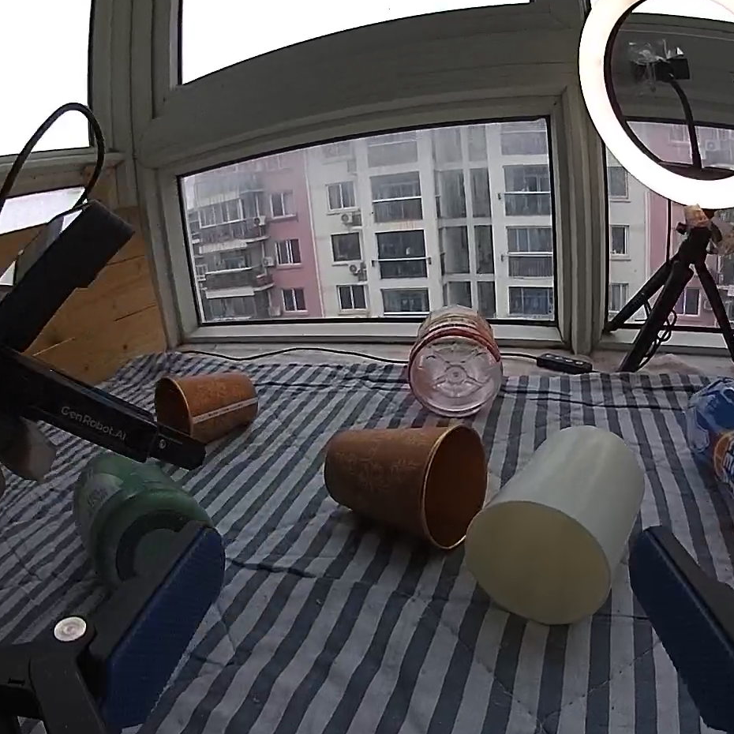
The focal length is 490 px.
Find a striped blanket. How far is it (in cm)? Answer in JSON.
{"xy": [353, 705], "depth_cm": 18.1}
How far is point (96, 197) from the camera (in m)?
0.64
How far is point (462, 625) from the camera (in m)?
0.22
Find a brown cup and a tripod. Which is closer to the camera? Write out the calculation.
Brown cup: pixel (420, 481), depth ≈ 25.5 cm
Tripod: pixel (674, 274), depth ≈ 47.0 cm
Compare the depths: 25.5 < 47.0
Closer to the camera: brown cup
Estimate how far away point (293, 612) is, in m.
0.24
